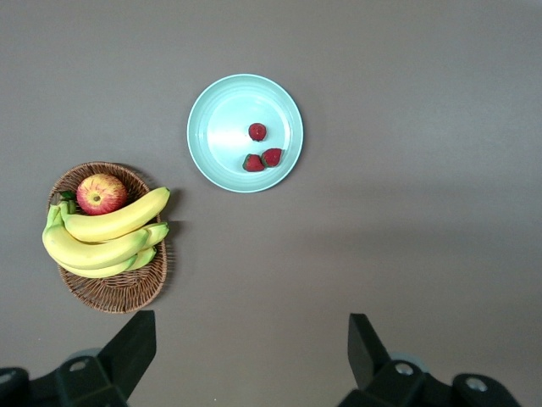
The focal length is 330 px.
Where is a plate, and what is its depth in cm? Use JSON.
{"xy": [240, 101], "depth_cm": 56.7}
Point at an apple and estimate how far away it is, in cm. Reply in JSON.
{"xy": [102, 194], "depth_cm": 53.1}
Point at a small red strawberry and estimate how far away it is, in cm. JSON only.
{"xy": [272, 156], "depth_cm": 55.7}
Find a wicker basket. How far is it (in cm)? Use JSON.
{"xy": [123, 292], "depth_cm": 61.7}
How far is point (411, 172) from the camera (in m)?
0.583
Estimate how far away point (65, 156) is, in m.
0.594
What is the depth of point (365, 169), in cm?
58.5
